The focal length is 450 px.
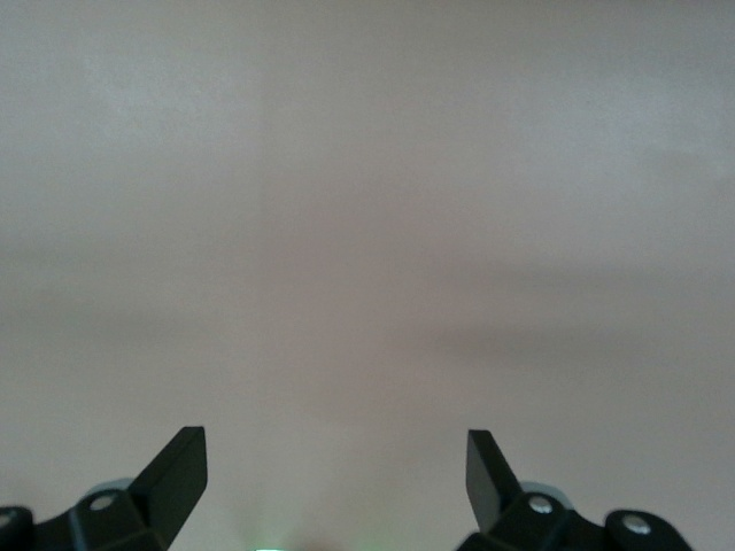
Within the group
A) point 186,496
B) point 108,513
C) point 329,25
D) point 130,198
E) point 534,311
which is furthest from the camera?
point 534,311

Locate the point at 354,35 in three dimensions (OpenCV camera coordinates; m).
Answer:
(-0.018, -0.276, 0.503)

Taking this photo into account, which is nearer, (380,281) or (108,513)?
(108,513)

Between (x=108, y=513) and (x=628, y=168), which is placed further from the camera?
(x=628, y=168)

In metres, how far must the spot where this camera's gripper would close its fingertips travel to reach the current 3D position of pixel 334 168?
0.421

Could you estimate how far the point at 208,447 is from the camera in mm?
623

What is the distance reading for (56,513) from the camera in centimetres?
64.1

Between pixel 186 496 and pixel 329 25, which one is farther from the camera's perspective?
pixel 329 25

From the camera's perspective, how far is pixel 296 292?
0.572m

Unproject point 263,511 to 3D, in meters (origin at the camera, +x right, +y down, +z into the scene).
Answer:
(-0.158, 0.346, 0.651)

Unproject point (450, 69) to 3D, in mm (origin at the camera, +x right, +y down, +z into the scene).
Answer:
(93, -242, 515)

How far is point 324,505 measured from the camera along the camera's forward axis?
0.651m

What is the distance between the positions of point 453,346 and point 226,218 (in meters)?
0.335

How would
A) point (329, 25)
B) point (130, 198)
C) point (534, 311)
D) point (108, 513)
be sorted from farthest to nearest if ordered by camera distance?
point (534, 311), point (130, 198), point (329, 25), point (108, 513)

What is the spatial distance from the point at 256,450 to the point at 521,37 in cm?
63.2

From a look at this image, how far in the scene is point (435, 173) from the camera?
1.781 ft

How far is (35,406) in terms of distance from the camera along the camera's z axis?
1.968 ft

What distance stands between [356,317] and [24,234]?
0.424m

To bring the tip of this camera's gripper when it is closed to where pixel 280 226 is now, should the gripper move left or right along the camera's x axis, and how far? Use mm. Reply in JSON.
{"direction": "left", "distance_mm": 100}

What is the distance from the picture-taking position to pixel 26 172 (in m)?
0.527

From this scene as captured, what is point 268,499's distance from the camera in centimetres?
64.7

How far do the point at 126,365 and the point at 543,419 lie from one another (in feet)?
1.895

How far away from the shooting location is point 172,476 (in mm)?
124

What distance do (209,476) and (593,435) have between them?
1.818ft

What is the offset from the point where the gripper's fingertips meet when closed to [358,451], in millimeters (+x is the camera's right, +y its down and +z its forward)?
(-6, 189, 467)

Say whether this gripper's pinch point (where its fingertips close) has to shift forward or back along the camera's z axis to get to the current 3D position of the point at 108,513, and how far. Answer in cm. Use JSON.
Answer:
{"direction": "back", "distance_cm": 6.3}

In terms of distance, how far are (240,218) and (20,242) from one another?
0.276m
